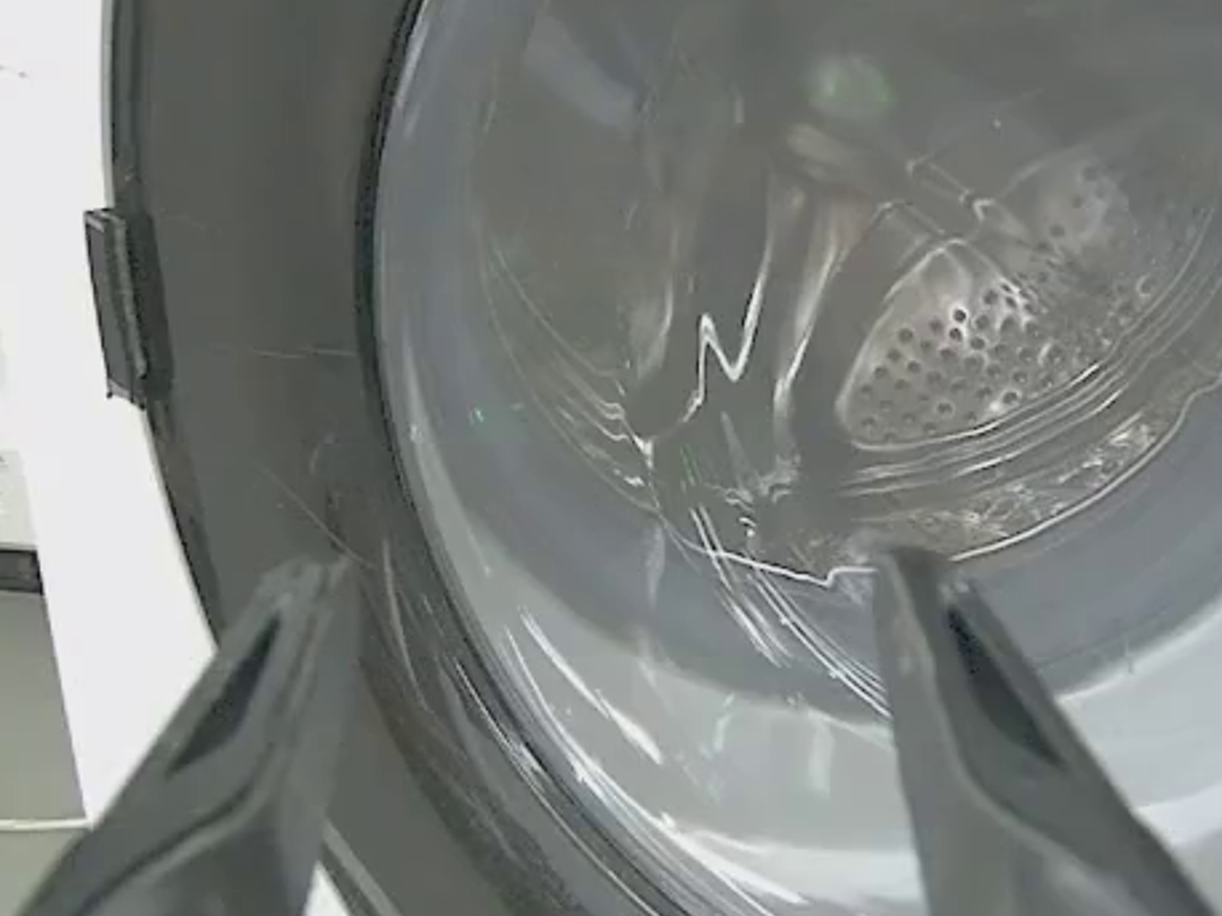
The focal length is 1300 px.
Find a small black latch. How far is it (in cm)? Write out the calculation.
Position in the image: (118, 239)
Opposite edges: (115, 209), (140, 405)
Size in the image = √((140 - 115)² + (405 - 209)²) = 198 px
Real size ≈ 5.9 cm
Distance from the camera = focal length · real size / size in the image = 1300 · 5.9 / 198 = 38.7 cm
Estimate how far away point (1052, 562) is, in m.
0.46
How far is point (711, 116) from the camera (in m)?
0.42
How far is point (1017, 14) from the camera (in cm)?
39.1
